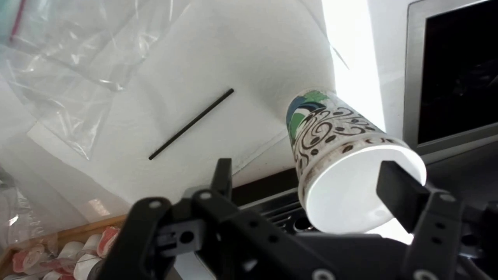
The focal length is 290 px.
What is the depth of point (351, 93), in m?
0.30
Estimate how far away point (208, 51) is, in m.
0.26
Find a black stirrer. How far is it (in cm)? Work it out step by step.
Pixel: (190, 124)
Edges: (148, 159), (233, 89)
Apparent size = √((233 - 148)² + (159 - 89)²) = 110 px
Physical size ≈ 12.1 cm
Depth = focal length × physical size / apparent size = 290 × 12.1 / 110 = 31.9 cm
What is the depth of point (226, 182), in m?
0.13
